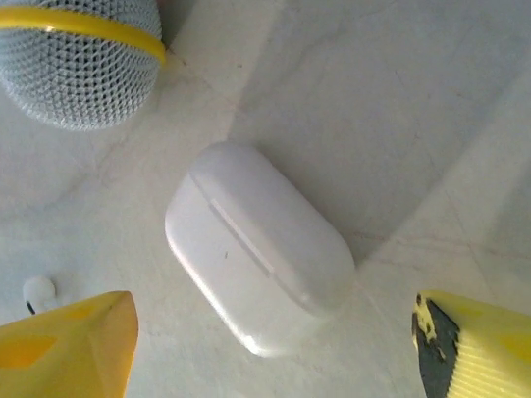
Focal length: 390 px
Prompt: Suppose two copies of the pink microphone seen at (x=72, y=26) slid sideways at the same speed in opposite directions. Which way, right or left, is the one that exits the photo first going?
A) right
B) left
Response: B

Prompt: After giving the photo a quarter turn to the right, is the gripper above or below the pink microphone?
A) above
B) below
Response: B

